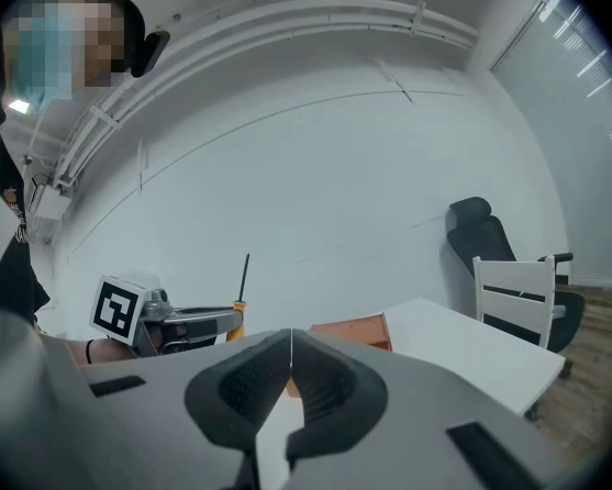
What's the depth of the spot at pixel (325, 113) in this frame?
Roughly 100.0 cm.
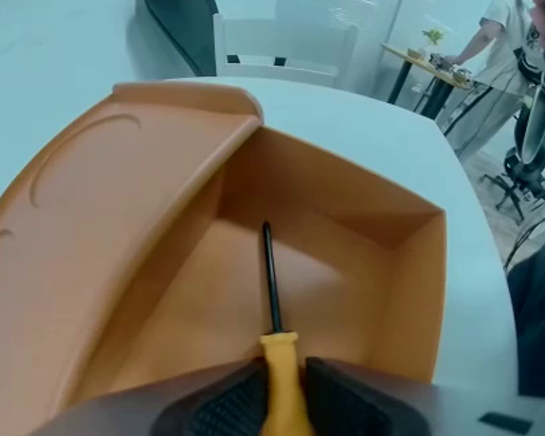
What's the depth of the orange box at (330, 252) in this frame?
Roughly 13.6 cm.
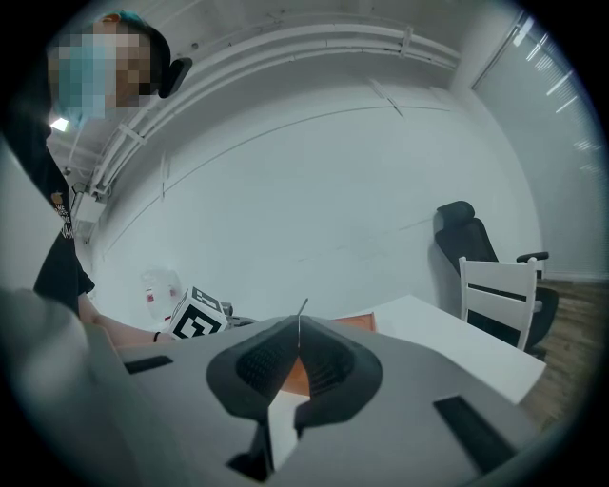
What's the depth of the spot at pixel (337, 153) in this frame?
Roughly 91.8 cm.
